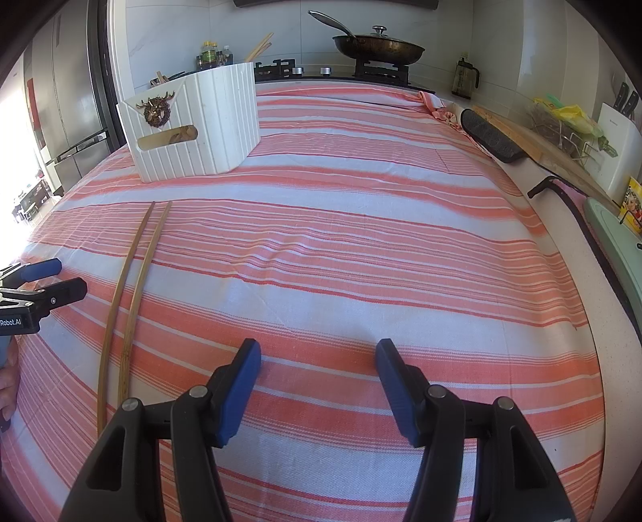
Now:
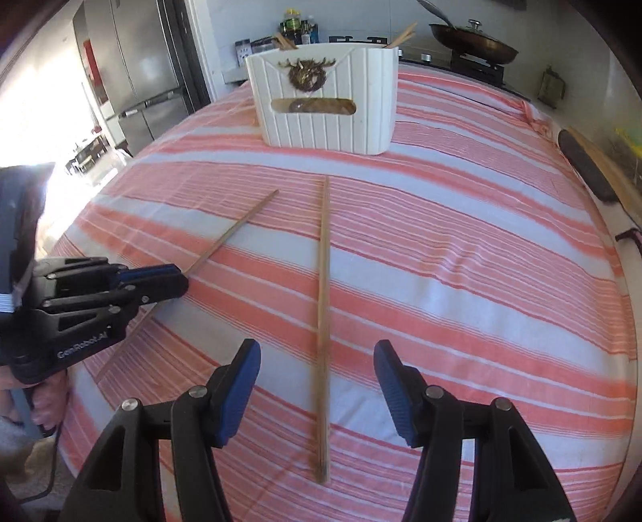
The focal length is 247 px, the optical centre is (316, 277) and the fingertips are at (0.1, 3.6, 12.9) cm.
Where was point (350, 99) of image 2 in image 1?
[191, 125]
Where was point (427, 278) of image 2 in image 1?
[230, 279]
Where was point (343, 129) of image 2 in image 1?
[192, 154]
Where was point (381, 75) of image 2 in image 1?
[215, 96]
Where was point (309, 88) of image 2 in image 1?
[160, 123]
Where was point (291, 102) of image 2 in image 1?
[150, 139]
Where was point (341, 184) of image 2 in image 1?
[182, 206]
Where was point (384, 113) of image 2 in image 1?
[226, 130]
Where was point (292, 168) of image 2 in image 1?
[151, 200]
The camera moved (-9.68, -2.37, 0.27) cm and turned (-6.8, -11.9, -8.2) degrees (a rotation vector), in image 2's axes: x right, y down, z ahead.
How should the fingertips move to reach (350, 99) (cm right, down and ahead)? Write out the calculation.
In image 1: (191, 125)
Lens distortion: too large to triangulate
Depth by eye ≈ 19.4 cm
Right of the camera ≈ 3.3 cm
Down from the camera ≈ -17.4 cm
From the fingertips = (right, down, depth) - fingertips = (3.3, -17.4, 19.4) - (0.1, 3.6, 12.9) = (3.2, -21.0, 6.5) cm
Is that point where the fingertips would close? no
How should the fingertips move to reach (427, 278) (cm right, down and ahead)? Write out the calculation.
In image 1: (230, 279)
Lens distortion: too large to triangulate
Depth by eye ≈ 15.7 cm
Right of the camera ≈ 7.6 cm
Down from the camera ≈ 0.1 cm
From the fingertips = (right, down, depth) - fingertips = (7.6, 0.1, 15.7) - (0.1, 3.6, 12.9) = (7.5, -3.5, 2.8) cm
Is that point where the fingertips would close? no
